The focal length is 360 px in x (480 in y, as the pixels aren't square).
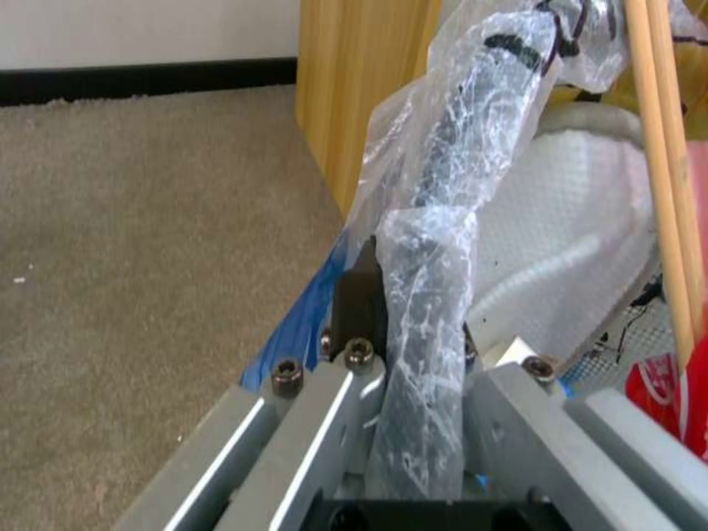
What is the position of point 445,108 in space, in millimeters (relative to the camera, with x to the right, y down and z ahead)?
(30, -39, 114)

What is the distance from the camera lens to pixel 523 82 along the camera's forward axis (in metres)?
0.112

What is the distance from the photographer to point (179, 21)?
0.726 meters

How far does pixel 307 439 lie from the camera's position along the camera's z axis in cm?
7.1

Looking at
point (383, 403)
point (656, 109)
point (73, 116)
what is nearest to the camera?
point (383, 403)

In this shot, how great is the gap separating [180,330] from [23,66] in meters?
0.545

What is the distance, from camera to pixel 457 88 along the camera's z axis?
114mm

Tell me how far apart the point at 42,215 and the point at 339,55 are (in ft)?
1.659

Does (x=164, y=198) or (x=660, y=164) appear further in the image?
(x=164, y=198)

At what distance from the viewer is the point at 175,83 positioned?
0.779 metres

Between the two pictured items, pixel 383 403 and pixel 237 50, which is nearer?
pixel 383 403

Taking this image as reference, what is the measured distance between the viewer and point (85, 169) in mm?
623

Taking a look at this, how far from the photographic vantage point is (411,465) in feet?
0.302

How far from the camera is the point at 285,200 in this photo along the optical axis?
26.07 inches

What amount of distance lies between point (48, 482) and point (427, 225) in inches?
18.11

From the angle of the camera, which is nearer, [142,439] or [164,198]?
[142,439]

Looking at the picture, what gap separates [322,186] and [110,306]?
1.264 feet

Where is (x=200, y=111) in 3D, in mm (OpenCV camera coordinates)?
(-330, -259, 775)

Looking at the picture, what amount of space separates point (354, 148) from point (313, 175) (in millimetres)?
161

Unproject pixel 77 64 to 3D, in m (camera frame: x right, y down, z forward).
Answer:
(-0.540, -0.304, 0.692)

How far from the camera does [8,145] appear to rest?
626mm

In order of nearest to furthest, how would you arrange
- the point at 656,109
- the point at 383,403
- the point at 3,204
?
the point at 383,403
the point at 656,109
the point at 3,204

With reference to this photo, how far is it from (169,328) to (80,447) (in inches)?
5.45
